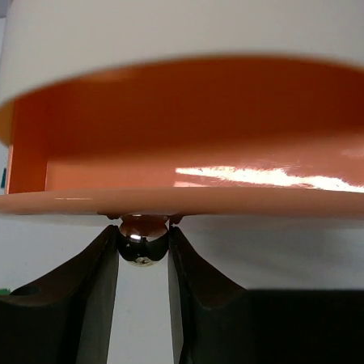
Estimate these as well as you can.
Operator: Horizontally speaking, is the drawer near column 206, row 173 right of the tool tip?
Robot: Yes
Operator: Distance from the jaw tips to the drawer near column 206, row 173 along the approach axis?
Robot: Approx. 2.4 centimeters
